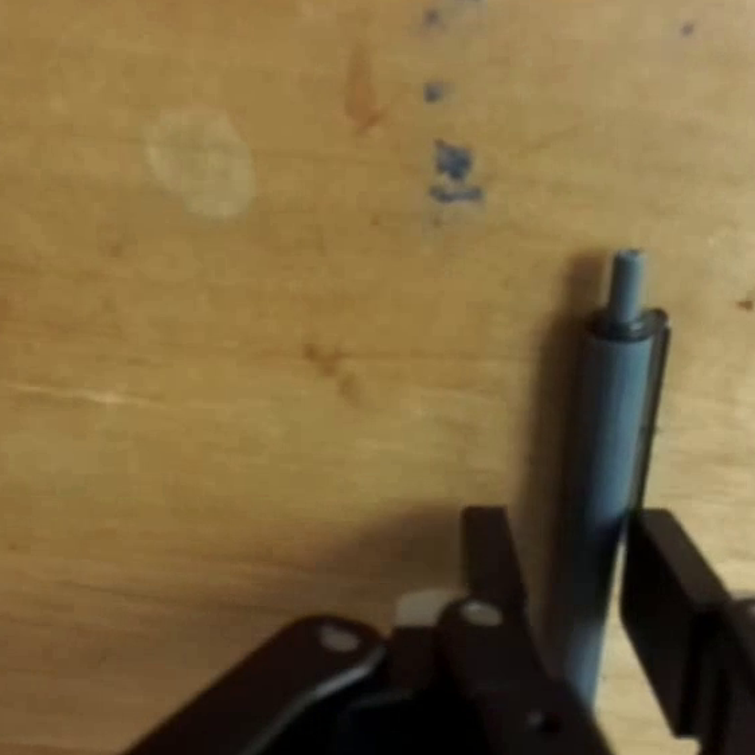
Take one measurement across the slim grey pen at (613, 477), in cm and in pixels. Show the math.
Physical size ≈ 1.3 cm
Edges: (563, 469), (643, 482)
Size in pixels = √((643 - 563)² + (482 - 469)²) = 81 px
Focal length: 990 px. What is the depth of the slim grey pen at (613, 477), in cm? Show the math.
Depth = focal length × physical size / size in pixels = 990 × 1.3 / 81 = 15.9 cm
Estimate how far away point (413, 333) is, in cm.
15.6
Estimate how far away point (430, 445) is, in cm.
16.6
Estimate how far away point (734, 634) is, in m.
0.124
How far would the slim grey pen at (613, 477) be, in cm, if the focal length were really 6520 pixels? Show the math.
Depth = focal length × physical size / size in pixels = 6520 × 1.3 / 81 = 104.6 cm
